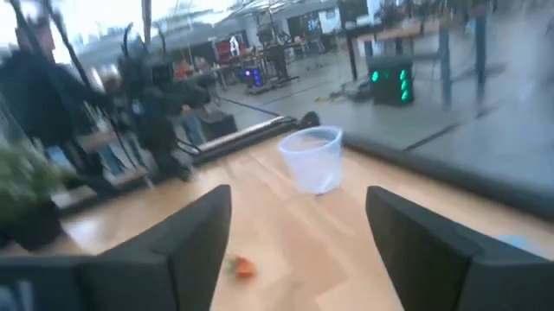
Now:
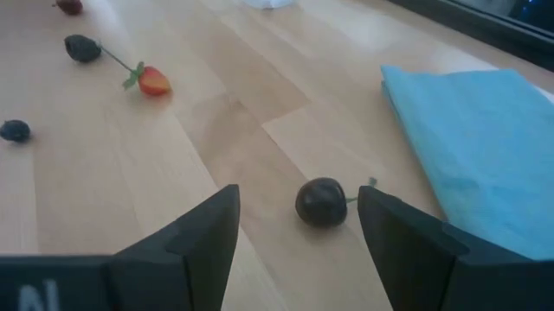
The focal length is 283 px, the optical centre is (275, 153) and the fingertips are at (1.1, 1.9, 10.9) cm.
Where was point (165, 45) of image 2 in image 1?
[250, 234]
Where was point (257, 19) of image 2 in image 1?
[312, 204]
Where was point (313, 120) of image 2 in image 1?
[352, 293]
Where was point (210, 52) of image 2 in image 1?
[280, 237]
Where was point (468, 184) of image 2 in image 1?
out of view
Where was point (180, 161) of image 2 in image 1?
out of view
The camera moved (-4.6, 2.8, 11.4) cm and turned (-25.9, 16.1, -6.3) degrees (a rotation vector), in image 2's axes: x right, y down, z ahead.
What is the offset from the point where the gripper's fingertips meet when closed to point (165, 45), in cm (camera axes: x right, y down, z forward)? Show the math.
Same point in image 1: (250, 234)
Lens distortion: small
Without the rotation = (250, 234) rotated by (25.9, -16.1, 6.3) degrees = (164, 96)
Shift in y = 96 − 45 = 51 px
Pixels from centre = 96 − 153 = -57 px
Depth = (focal length × move down − pixels from centre × move ahead) / shift = (283 × 2.8 − (-57) × 11.4) / 51 = (792.4 − (-649.8)) / 51 = 1442.2 / 51 = 28.3 cm
Right of the camera = (x − centre x) × depth / focal length = (165 − 275) × 28.3 / 283 = -11.0 cm
Down from the camera = (y − centre y) × depth / focal length = (45 − 153) × 28.3 / 283 = -10.8 cm
Offset = (right, down, depth) − fingertips = (-11.0, -10.8, 28.3) − (1.1, 1.9, 10.9) = (-12.1, -12.7, 17.4) cm
Between the fingers? no
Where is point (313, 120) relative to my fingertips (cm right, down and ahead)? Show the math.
Same point in image 1: (352, 293)
Lens distortion: small
Without the rotation = (352, 293) rotated by (25.9, -16.1, 6.3) degrees = (259, 155)
Shift in x = 259 − 313 = -54 px
Pixels from centre = 259 − 275 = -16 px
Depth = (focal length × move right − pixels from centre × move ahead) / shift = (283 × (-4.6) − (-16) × 11.4) / (-54) = (-1301.8 − (-182.4)) / (-54) = -1119.4 / (-54) = 20.7 cm
Right of the camera = (x − centre x) × depth / focal length = (313 − 275) × 20.7 / 283 = 2.8 cm
Down from the camera = (y − centre y) × depth / focal length = (120 − 153) × 20.7 / 283 = -2.4 cm
Offset = (right, down, depth) − fingertips = (2.8, -2.4, 20.7) − (1.1, 1.9, 10.9) = (1.7, -4.3, 9.8) cm
Between the fingers? no
